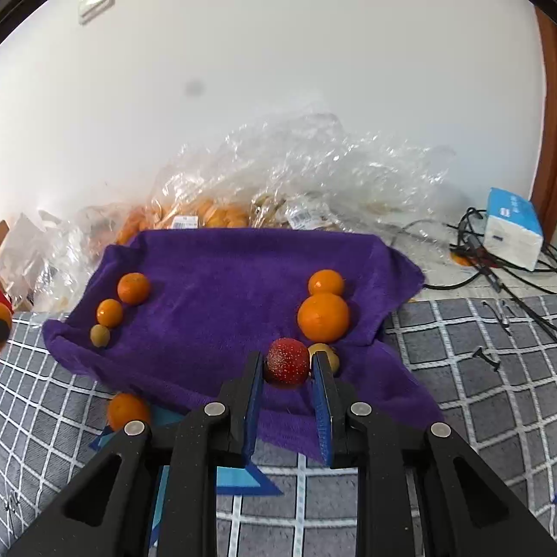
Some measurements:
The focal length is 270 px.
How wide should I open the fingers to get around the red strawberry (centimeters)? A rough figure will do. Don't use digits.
Two centimetres
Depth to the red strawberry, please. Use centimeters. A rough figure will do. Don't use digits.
Eleven centimetres
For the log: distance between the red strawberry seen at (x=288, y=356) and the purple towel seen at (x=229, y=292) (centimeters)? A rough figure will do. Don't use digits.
Eighteen centimetres
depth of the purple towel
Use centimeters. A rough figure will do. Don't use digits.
Twenty-eight centimetres
